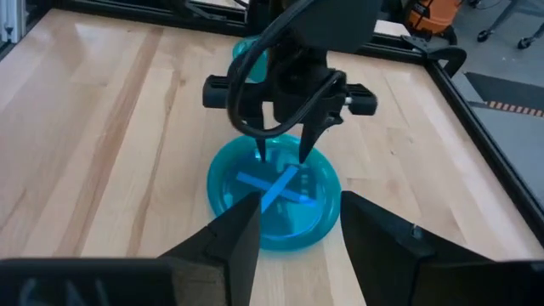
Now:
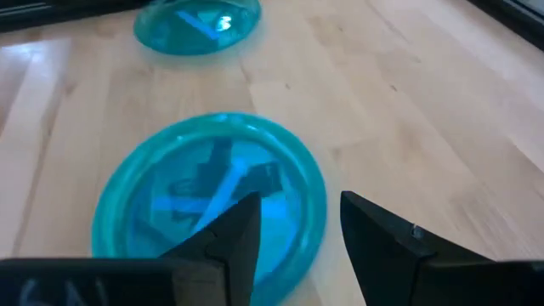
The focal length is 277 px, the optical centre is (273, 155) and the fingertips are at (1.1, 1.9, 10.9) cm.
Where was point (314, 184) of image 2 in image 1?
[336, 193]
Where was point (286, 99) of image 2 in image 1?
[327, 138]
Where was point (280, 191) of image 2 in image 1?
[313, 191]
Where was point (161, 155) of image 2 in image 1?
[245, 149]
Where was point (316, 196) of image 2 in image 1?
[335, 200]
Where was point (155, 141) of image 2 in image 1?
[243, 139]
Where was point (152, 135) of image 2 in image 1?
[241, 135]
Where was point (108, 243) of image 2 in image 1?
[212, 193]
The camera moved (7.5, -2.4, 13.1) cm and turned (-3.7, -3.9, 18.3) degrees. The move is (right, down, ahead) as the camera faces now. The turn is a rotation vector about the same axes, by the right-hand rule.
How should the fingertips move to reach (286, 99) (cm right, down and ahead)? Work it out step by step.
Same point in image 1: (327, 138)
Lens distortion: small
With the camera's turn undone = (327, 138) rotated by (3.7, 3.9, -18.3) degrees = (336, 100)
Shift in x = 336 - 286 = 50 px
Pixels from centre = 336 - 273 = 63 px
Depth = (focal length * move right - pixels from centre * move ahead) / shift = (277 * 7.5 - 63 * 13.1) / 50 = (2077.5 - 825.3) / 50 = 1252.2 / 50 = 25.0 cm
Right of the camera = (x - centre x) * depth / focal length = (286 - 273) * 25.0 / 277 = 1.2 cm
Down from the camera = (y - centre y) * depth / focal length = (99 - 155) * 25.0 / 277 = -5.1 cm
From the fingertips = (right, down, depth) - fingertips = (1.2, -5.1, 25.0) - (1.1, 1.9, 10.9) = (0.1, -7.0, 14.1) cm
Would the fingertips close on that exact spot? no
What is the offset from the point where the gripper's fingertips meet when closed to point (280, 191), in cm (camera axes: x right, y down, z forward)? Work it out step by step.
Same point in image 1: (313, 191)
Lens distortion: small
With the camera's turn undone = (313, 191) rotated by (3.7, 3.9, -18.3) degrees = (338, 156)
Shift in x = 338 - 280 = 58 px
Pixels from centre = 338 - 273 = 65 px
Depth = (focal length * move right - pixels from centre * move ahead) / shift = (277 * 7.5 - 65 * 13.1) / 58 = (2077.5 - 851.5) / 58 = 1226 / 58 = 21.1 cm
Right of the camera = (x - centre x) * depth / focal length = (280 - 273) * 21.1 / 277 = 0.5 cm
Down from the camera = (y - centre y) * depth / focal length = (191 - 155) * 21.1 / 277 = 2.7 cm
From the fingertips = (right, down, depth) - fingertips = (0.5, 2.7, 21.1) - (1.1, 1.9, 10.9) = (-0.6, 0.8, 10.2) cm
Would the fingertips close on that exact spot? no
